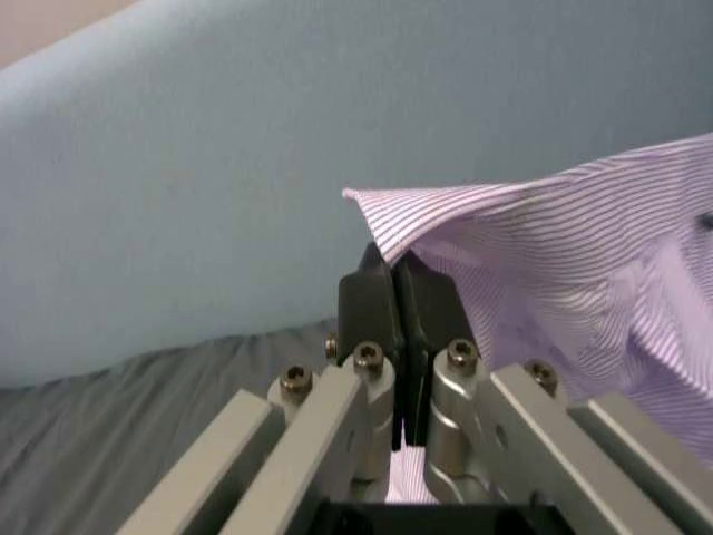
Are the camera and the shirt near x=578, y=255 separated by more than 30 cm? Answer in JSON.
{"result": false}
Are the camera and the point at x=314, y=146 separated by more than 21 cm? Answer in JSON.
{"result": true}
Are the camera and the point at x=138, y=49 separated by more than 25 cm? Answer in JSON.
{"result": true}
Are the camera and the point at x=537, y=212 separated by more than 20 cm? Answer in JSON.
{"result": false}
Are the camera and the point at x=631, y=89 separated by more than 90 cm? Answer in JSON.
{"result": false}
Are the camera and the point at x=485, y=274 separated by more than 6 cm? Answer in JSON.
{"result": true}
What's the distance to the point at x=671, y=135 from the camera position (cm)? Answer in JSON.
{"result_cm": 42.5}
